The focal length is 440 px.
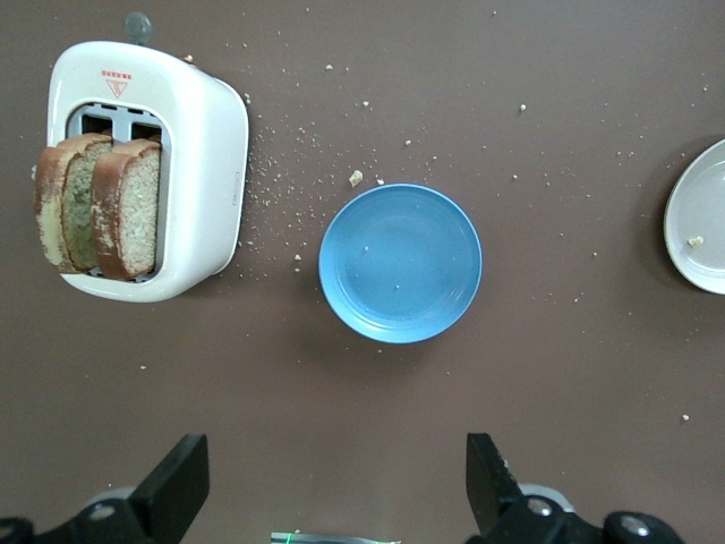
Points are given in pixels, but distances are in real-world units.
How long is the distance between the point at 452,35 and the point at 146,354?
1.802 feet

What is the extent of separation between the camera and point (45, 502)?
0.635m

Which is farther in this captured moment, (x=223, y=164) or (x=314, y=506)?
(x=314, y=506)

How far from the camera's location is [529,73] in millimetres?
503

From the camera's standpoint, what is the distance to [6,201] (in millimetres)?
532

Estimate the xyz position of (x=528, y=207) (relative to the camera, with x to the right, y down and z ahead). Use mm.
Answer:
(200, -85, 539)

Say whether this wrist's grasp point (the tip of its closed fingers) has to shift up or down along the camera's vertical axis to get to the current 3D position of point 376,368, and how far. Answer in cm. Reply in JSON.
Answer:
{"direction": "down", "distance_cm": 6.1}

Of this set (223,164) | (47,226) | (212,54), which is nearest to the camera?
(47,226)

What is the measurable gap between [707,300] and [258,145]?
1.985 ft

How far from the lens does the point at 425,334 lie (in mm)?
550

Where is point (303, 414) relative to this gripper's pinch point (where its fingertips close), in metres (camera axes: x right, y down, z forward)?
(-0.077, 0.127, 0.440)

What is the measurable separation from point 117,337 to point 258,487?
0.953 feet

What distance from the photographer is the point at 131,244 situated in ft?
1.120

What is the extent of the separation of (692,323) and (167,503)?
2.188 feet

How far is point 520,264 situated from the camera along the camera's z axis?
55.6 cm

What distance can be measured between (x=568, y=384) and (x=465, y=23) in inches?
18.68

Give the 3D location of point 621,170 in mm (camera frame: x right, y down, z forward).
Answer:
(310, -129, 529)

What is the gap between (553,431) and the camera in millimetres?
612

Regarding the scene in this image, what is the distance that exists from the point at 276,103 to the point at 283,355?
1.032ft

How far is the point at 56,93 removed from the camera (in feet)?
1.170

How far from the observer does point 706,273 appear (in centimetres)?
54.7

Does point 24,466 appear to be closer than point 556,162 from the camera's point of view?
No

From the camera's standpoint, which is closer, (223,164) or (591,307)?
(223,164)

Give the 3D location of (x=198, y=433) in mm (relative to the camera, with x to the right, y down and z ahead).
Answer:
(-234, 219, 611)

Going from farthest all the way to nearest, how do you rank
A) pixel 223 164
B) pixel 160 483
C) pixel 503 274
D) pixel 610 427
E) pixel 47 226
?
pixel 610 427
pixel 503 274
pixel 223 164
pixel 47 226
pixel 160 483

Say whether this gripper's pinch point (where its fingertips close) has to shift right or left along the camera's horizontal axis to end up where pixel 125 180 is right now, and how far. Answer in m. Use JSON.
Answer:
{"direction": "left", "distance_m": 0.163}

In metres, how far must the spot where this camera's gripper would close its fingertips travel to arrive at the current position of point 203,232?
0.311
